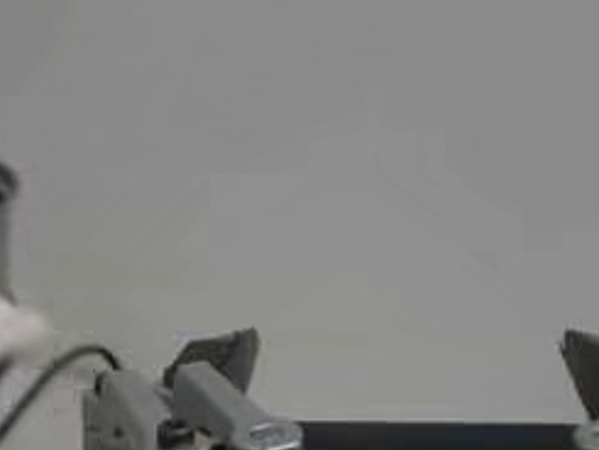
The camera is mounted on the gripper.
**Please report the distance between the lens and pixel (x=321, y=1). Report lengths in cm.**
53.5 centimeters

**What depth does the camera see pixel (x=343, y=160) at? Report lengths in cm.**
55.3 centimeters

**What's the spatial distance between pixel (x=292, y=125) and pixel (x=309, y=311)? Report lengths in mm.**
135 millimeters

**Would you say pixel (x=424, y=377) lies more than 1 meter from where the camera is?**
no

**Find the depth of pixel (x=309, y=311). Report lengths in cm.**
59.0 centimeters

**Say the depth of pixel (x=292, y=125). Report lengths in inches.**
22.2 inches

